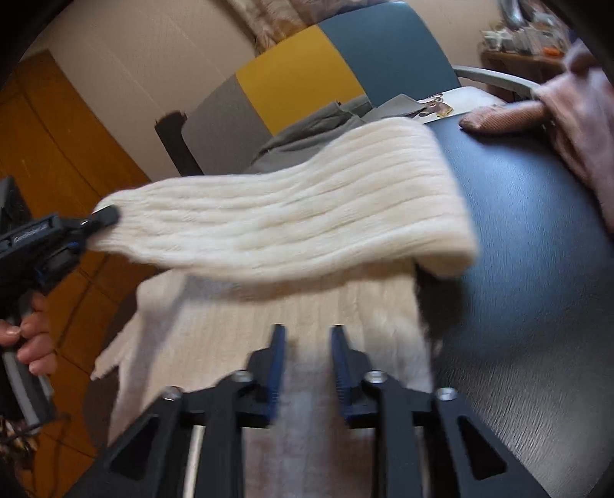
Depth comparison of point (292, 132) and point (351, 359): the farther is point (292, 132).
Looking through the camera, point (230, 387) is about 7.0 centimeters away.
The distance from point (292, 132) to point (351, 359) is 77.7 centimeters.
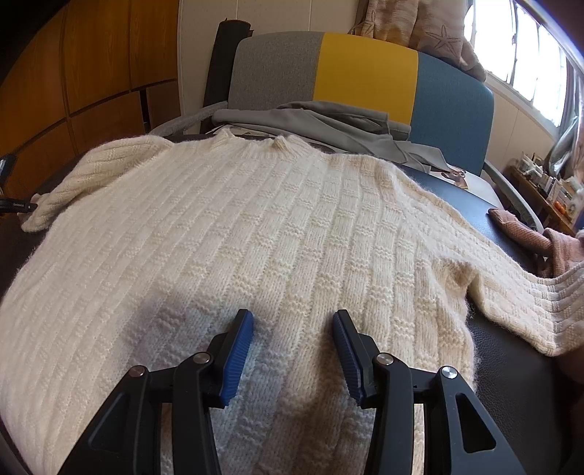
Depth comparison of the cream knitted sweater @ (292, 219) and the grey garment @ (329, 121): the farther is the grey garment.
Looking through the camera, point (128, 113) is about 72.4 centimeters away.
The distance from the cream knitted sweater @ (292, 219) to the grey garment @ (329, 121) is 61.7 centimeters.
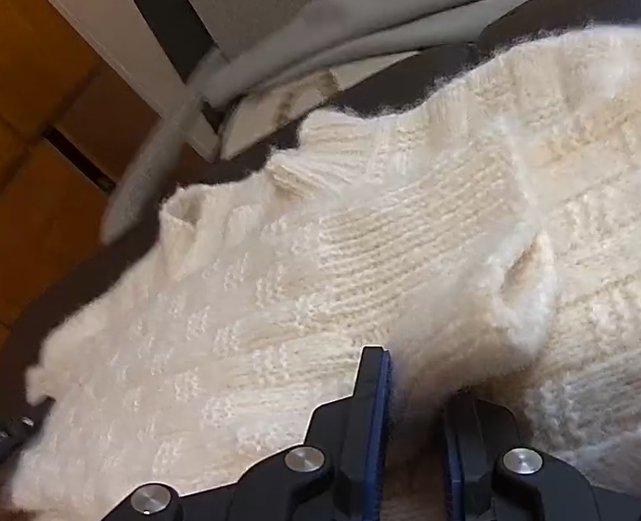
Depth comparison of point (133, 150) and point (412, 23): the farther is point (133, 150).
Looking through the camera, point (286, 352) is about 15.0 centimeters away.
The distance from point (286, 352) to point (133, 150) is 140.9 centimeters.
